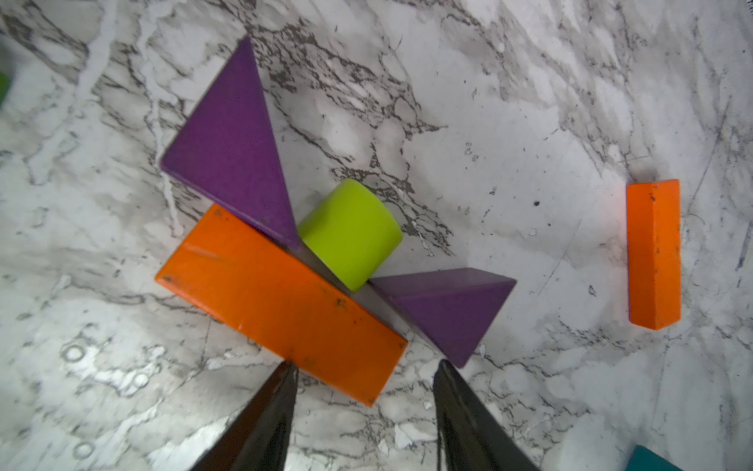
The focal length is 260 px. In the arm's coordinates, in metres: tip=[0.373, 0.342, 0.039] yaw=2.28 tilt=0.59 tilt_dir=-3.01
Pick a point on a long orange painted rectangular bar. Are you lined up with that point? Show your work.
Long orange painted rectangular bar: pixel (281, 301)
Spot straight below the gripper: (364, 372)
Gap right in the picture ~ -0.030 m
Gap up in the picture ~ 0.027 m
Picture right, in the arm's axes = (cos(yaw), sin(yaw)) = (cos(2.28), sin(2.28)) = (-0.651, 0.759)
Picture up, in the arm's axes = (-sin(yaw), cos(yaw)) = (-0.759, -0.651)
Move = gap right * picture right + gap up * picture up = -0.030 * (-0.651, 0.759) + 0.027 * (-0.759, -0.651) = (-0.001, -0.040) m
Target = tip + move = (0.373, 0.342) + (-0.001, -0.040) = (0.372, 0.302) m
Length of the move = sqrt((-0.001)**2 + (-0.040)**2) = 0.040 m
Lined up (within 0.02 m)? 0.040 >= 0.02, so no
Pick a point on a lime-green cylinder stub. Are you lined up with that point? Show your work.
Lime-green cylinder stub: pixel (350, 234)
Spot straight below the gripper: (364, 372)
Gap right in the picture ~ -0.007 m
Gap up in the picture ~ 0.049 m
Picture right, in the arm's axes = (cos(yaw), sin(yaw)) = (cos(2.28), sin(2.28)) = (-0.651, 0.759)
Picture up, in the arm's axes = (-sin(yaw), cos(yaw)) = (-0.759, -0.651)
Move = gap right * picture right + gap up * picture up = -0.007 * (-0.651, 0.759) + 0.049 * (-0.759, -0.651) = (-0.033, -0.037) m
Target = tip + move = (0.373, 0.342) + (-0.033, -0.037) = (0.340, 0.305) m
Length of the move = sqrt((-0.033)**2 + (-0.037)**2) = 0.050 m
Lined up (within 0.02 m)? 0.050 >= 0.02, so no
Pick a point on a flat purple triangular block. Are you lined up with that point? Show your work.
Flat purple triangular block: pixel (231, 142)
Spot straight below the gripper: (364, 372)
Gap right in the picture ~ -0.044 m
Gap up in the picture ~ 0.072 m
Picture right, in the arm's axes = (cos(yaw), sin(yaw)) = (cos(2.28), sin(2.28)) = (-0.651, 0.759)
Picture up, in the arm's axes = (-sin(yaw), cos(yaw)) = (-0.759, -0.651)
Move = gap right * picture right + gap up * picture up = -0.044 * (-0.651, 0.759) + 0.072 * (-0.759, -0.651) = (-0.026, -0.080) m
Target = tip + move = (0.373, 0.342) + (-0.026, -0.080) = (0.347, 0.262) m
Length of the move = sqrt((-0.026)**2 + (-0.080)**2) = 0.084 m
Lined up (within 0.02 m)? 0.084 >= 0.02, so no
